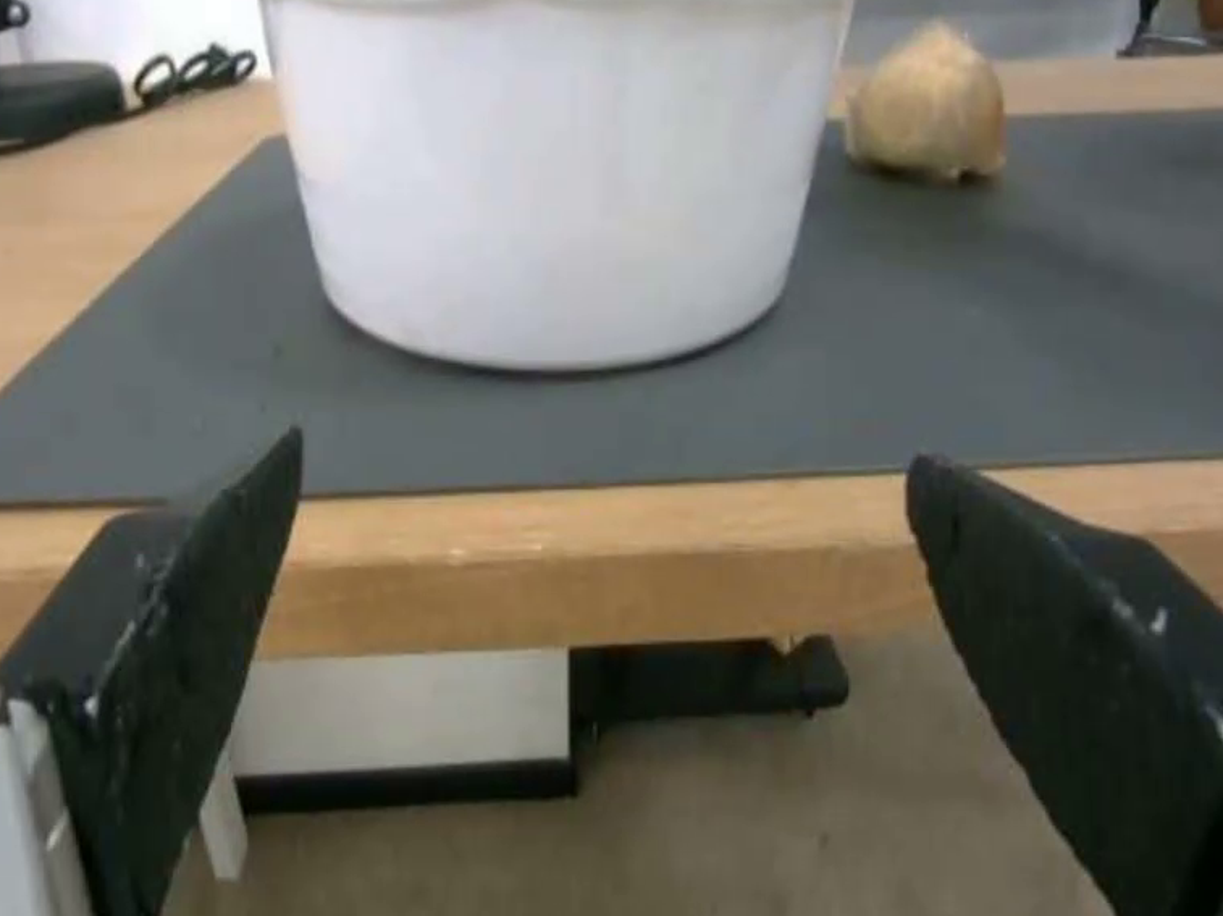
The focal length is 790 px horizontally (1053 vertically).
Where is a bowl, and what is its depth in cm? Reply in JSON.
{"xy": [550, 154], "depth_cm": 21.4}
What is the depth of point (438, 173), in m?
0.222
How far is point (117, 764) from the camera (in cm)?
7.8
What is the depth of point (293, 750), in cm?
107.5
